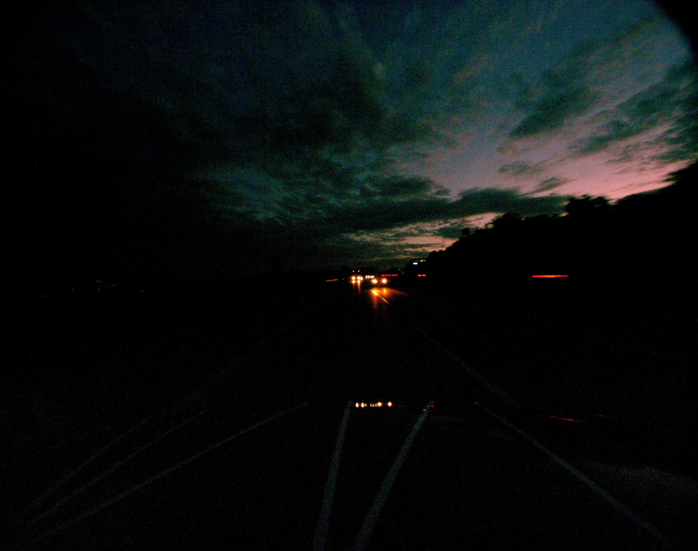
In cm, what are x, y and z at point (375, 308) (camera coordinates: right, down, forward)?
(122, 149, 1190)

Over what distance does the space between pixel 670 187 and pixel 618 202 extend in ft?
57.3

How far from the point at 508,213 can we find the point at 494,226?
17.2 feet

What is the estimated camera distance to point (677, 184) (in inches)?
1033

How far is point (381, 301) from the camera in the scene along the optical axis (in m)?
15.1

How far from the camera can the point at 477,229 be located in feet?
255

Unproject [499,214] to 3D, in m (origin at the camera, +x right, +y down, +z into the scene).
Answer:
(37.73, -16.01, 61.97)

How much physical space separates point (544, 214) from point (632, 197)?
13.7 m

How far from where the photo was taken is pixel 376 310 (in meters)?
11.5

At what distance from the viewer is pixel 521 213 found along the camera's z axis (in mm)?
59332

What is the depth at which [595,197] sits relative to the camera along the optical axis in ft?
127

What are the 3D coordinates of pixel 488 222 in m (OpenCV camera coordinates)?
(36.39, -14.76, 64.70)

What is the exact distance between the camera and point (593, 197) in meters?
40.4

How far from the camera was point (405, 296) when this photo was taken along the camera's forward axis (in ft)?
58.1

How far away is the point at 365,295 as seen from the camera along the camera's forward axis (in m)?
19.7
